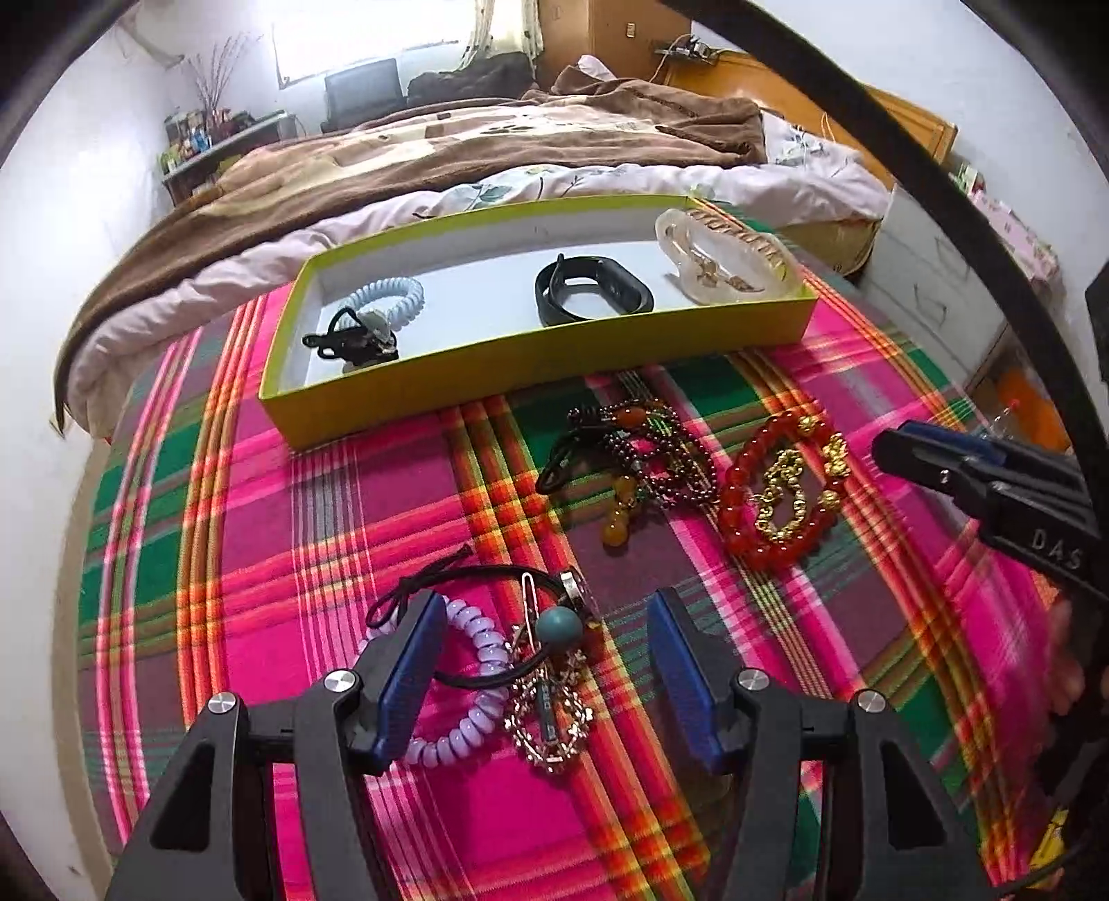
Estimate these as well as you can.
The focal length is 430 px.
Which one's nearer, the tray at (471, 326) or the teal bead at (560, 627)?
Should be the teal bead.
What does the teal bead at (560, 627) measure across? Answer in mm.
Just about 13 mm.
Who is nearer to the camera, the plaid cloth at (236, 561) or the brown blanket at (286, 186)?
The plaid cloth is closer to the camera.
